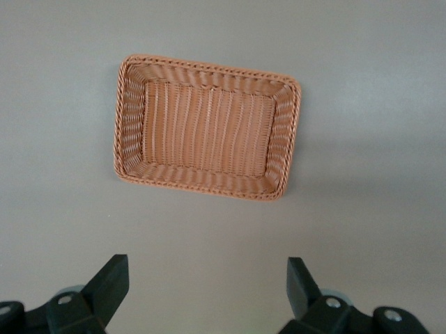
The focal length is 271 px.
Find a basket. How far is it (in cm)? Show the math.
Location: (207, 127)
Endpoints: (116, 115), (294, 141)
Size in the image = sqrt((294 - 116)^2 + (141 - 115)^2) = 180 px
Physical size: about 34.7 cm
Depth = focal length * physical size / size in the image = 271 * 34.7 / 180 = 52.2 cm
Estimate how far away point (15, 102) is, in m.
0.573
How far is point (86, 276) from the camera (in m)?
0.643
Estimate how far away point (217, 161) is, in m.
0.590
